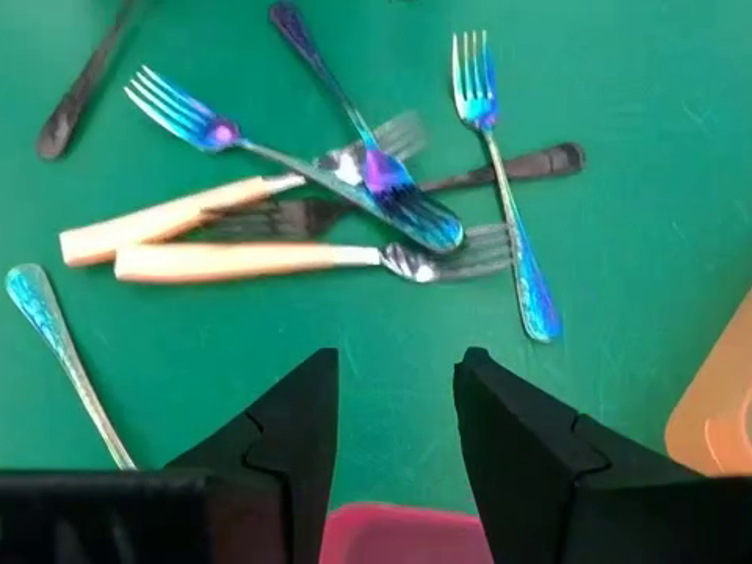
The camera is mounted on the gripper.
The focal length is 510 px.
Question: Ranked by vertical place in the image, with rank 1 nearest the top edge, which of the cream-handled fork at pixel 176,263 or the shiny blue-teal fork at pixel 475,99 has the lower-numbered rank?
Answer: the shiny blue-teal fork

Question: With pixel x growing to the right, is the x of the shiny blue-teal fork at pixel 475,99 minus the x of the cream-handled fork at pixel 176,263 positive or negative?
Answer: positive

Question: Plotting raw top-origin pixel (x, y) centers on a standard y-up chart, which point sits nearer the chart's top, the shiny blue-teal fork at pixel 475,99 or the cream-handled fork at pixel 176,263?
Answer: the cream-handled fork

Question: If the shiny blue-teal fork at pixel 475,99 shifted slightly left in the frame, would the horizontal distance between the shiny blue-teal fork at pixel 475,99 and the cream-handled fork at pixel 176,263 shrink?
Answer: yes

